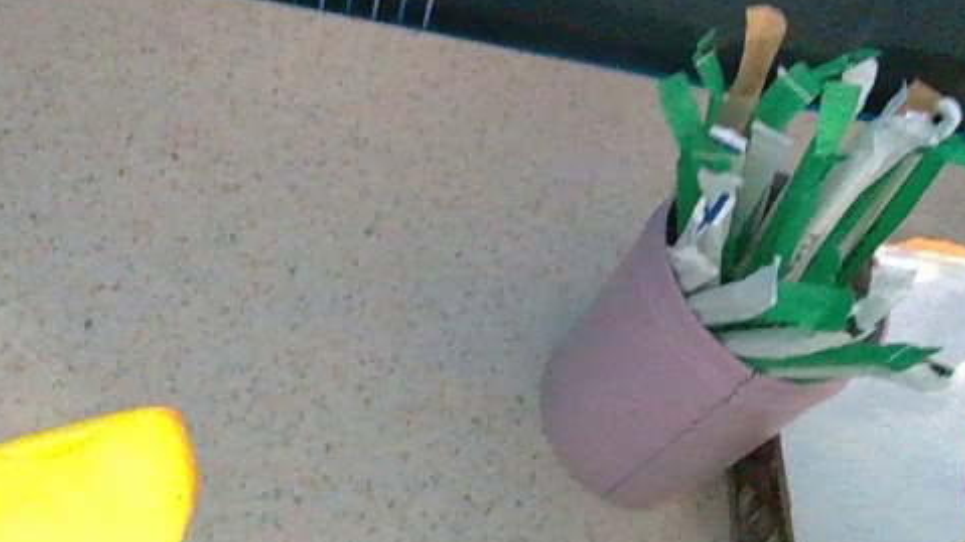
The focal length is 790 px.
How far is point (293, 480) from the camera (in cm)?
35.2
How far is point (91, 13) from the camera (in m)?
0.48
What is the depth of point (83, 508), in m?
0.07
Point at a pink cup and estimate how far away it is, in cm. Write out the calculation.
Location: (651, 410)
Opposite edges: (591, 309), (737, 459)
Apparent size = √((737 - 591)² + (459 - 309)²) = 209 px
Actual size ≈ 9.1 cm
Distance from the camera = focal length × actual size / apparent size = 790 × 9.1 / 209 = 34.4 cm
